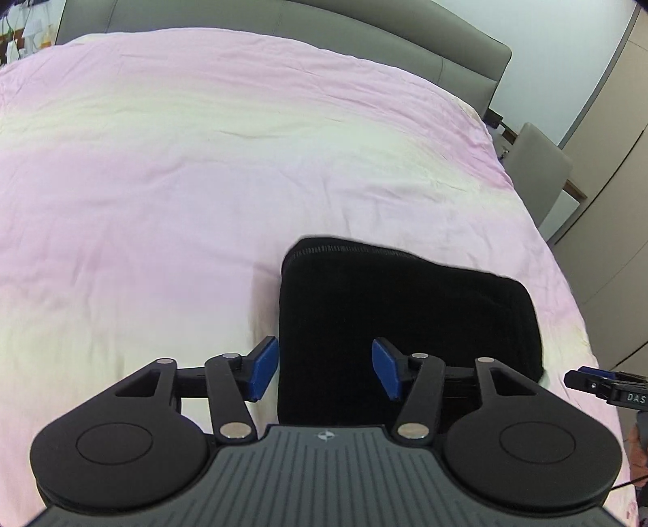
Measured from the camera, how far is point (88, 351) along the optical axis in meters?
0.19

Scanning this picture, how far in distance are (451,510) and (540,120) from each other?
6.554 ft

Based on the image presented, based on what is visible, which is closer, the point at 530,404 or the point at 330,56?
the point at 530,404

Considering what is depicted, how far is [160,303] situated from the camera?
248mm

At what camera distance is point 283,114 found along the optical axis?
525mm

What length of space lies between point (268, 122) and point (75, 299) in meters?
0.43

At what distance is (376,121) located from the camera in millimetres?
626

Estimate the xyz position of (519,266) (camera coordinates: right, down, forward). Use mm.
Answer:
(377, -9, 502)

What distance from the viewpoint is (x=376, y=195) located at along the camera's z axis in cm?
46.6

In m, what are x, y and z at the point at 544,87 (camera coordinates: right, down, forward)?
(1.231, -1.034, 1.119)

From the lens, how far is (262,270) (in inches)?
12.25

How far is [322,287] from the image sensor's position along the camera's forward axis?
26.9cm

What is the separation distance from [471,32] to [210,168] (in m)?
1.29

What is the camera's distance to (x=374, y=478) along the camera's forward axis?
47mm

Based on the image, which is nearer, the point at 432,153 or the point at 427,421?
the point at 427,421

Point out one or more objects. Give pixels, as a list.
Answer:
- black velvety pants (408,315)

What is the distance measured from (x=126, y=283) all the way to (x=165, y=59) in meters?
0.57

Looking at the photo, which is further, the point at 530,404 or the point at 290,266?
the point at 290,266
